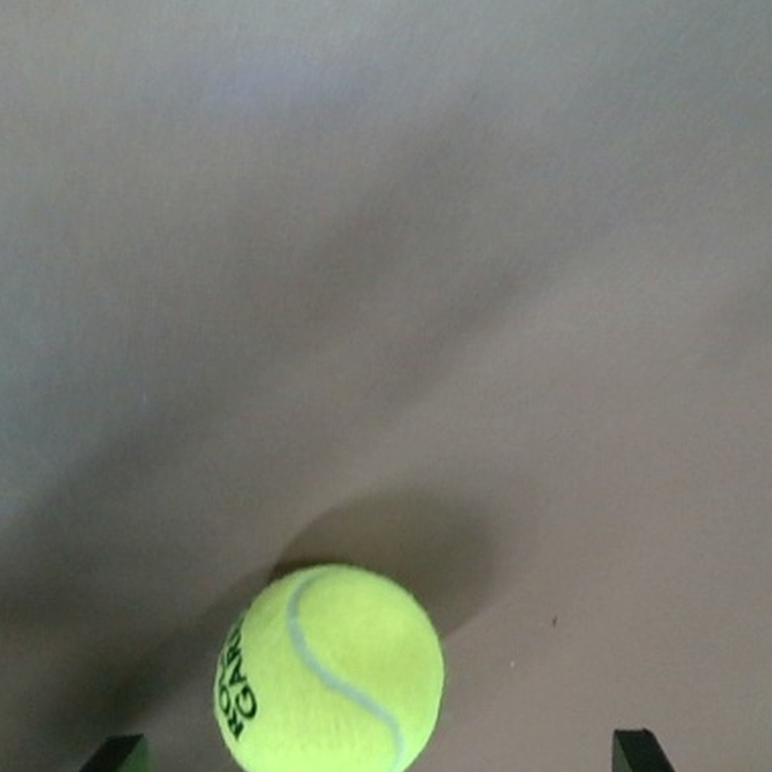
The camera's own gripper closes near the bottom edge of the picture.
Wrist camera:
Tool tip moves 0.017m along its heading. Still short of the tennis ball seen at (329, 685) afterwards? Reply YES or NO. YES
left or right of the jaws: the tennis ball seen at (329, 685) Hmm, left.
